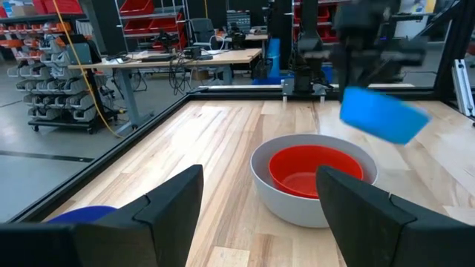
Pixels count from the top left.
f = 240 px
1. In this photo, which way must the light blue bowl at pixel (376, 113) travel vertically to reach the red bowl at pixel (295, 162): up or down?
Down.
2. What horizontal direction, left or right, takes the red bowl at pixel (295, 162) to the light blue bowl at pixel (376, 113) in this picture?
Right.
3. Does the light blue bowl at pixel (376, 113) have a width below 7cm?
Yes.
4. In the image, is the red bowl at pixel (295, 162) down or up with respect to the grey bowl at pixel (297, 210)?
Up.
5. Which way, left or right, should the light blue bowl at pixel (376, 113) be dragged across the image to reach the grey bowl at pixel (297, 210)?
Left.
